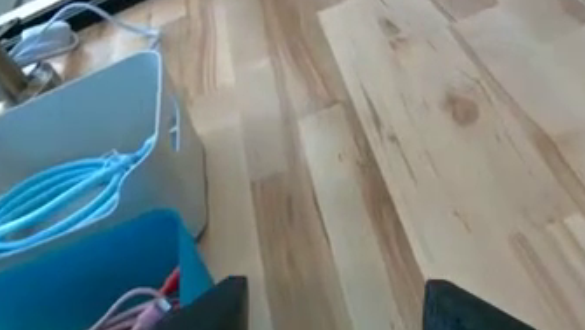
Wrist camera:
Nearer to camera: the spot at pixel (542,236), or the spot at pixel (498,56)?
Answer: spot at pixel (542,236)
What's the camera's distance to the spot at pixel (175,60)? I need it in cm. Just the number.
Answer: 60.6
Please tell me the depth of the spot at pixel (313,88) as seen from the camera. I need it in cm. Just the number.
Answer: 47.9
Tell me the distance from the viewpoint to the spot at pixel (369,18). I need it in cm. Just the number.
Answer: 52.3
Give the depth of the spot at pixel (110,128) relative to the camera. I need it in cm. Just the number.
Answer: 47.2
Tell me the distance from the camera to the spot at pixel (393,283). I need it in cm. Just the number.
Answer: 31.6
